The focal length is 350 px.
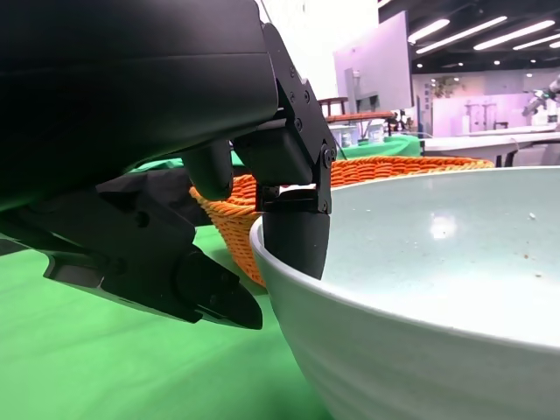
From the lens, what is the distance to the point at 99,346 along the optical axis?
23.6 centimetres

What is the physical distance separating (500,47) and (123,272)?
666.4cm

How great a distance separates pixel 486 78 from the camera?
5428 millimetres

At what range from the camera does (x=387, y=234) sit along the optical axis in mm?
214

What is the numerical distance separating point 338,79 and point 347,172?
4.842 feet

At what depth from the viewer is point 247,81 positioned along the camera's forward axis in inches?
3.21

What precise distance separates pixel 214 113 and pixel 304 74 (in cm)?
227.7

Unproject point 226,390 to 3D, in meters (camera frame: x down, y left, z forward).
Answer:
(0.097, 0.032, 0.183)

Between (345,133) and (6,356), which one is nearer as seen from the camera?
(6,356)

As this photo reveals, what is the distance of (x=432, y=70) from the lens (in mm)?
5667

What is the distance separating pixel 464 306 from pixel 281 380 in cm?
11.3

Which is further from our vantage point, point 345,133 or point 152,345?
point 345,133

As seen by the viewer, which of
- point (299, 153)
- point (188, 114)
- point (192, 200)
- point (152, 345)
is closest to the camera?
point (188, 114)

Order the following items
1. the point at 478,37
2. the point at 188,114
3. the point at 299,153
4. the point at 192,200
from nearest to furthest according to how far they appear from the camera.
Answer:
the point at 188,114, the point at 299,153, the point at 192,200, the point at 478,37

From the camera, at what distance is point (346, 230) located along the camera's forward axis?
20.5 centimetres

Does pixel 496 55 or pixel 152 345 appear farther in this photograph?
pixel 496 55

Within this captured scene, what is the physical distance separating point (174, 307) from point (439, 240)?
0.568 feet

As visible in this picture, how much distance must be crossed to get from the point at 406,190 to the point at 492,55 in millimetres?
6472

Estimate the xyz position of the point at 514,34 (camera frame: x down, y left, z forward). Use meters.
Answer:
(-2.671, -3.451, 5.116)

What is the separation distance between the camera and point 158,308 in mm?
101

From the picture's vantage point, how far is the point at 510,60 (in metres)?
5.241

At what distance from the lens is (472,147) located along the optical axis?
3.927ft

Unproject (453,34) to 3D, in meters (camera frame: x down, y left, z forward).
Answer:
(-2.772, -2.631, 5.317)
